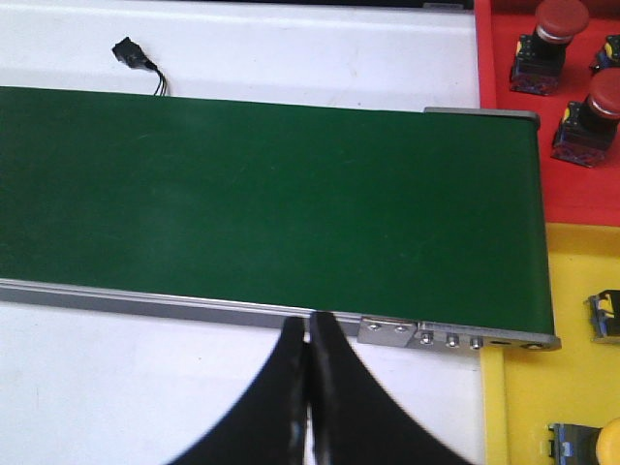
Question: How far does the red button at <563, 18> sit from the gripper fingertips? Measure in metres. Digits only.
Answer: 0.355

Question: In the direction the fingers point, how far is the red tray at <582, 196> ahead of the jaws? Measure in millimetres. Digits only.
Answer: 265

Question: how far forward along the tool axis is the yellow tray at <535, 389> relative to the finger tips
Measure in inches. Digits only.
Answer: 6.5

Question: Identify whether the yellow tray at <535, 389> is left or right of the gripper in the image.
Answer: right

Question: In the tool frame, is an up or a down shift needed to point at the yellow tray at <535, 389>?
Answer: down

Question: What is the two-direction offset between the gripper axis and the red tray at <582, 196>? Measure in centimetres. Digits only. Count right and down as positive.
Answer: (+21.2, +4.3)

